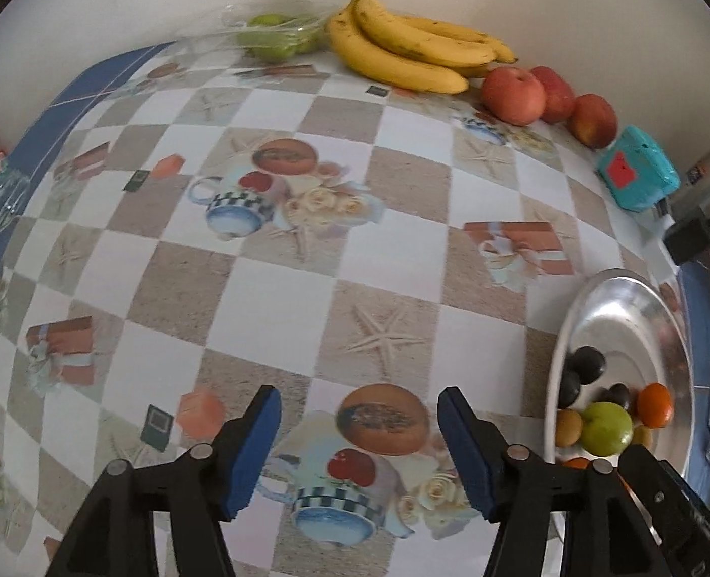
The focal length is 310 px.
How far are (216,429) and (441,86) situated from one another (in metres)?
0.357

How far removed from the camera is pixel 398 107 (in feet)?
0.860

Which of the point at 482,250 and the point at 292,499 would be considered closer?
the point at 292,499

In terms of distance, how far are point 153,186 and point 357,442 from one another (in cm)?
24.7

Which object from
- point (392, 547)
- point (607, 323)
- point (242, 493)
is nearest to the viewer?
point (242, 493)

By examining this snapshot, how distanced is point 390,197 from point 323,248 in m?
0.065

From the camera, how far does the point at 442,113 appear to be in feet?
0.878

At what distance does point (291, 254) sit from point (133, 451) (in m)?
0.166

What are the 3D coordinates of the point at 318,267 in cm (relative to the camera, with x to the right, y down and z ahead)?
(-2.3, -1.3, 19.3)

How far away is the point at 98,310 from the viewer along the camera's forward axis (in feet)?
0.542

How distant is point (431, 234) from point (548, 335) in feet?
0.371

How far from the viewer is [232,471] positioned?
0.205 ft

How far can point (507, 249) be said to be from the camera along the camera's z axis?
0.213m

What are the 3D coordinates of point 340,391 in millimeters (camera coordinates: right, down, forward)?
(-8, 57, 165)

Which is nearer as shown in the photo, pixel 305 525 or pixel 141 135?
pixel 305 525

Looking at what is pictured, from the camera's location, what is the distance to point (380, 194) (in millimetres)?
219

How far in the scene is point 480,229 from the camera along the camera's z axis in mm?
217

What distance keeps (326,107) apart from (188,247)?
17.6 centimetres

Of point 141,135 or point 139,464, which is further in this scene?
point 141,135

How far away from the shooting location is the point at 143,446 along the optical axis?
0.136m

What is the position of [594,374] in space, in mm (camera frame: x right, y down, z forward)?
(168, 57, 162)

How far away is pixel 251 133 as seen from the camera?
0.235m

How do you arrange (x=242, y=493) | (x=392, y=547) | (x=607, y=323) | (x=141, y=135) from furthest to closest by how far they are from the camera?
(x=141, y=135) → (x=607, y=323) → (x=392, y=547) → (x=242, y=493)
